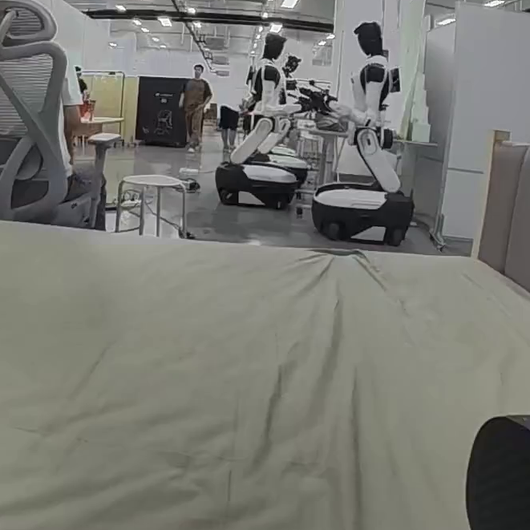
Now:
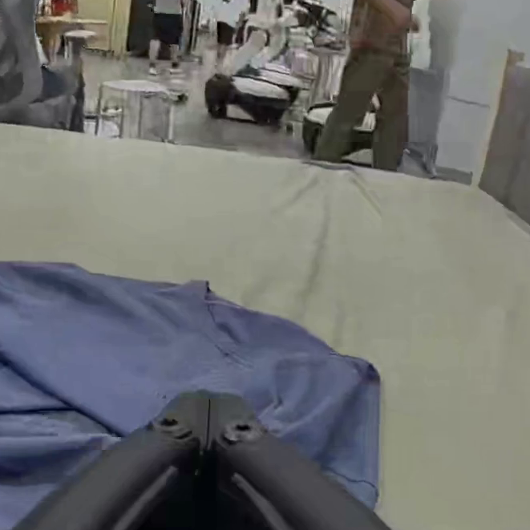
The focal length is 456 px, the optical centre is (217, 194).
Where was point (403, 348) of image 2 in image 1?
[411, 409]
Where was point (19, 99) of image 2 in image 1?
[46, 200]
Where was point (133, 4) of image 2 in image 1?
[140, 93]
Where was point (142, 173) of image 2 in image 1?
[172, 271]
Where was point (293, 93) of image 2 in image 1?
[300, 175]
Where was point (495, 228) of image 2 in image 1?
[491, 296]
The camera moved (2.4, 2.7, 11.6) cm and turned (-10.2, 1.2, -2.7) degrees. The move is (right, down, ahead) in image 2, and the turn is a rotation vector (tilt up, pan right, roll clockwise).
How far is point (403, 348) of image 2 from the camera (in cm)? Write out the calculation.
Same point in image 1: (411, 409)
Lens distortion: too large to triangulate
Estimated depth ~ 44.9 cm
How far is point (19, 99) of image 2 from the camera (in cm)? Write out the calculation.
Same point in image 1: (46, 200)
Lens distortion: too large to triangulate
Estimated depth ~ 132.2 cm
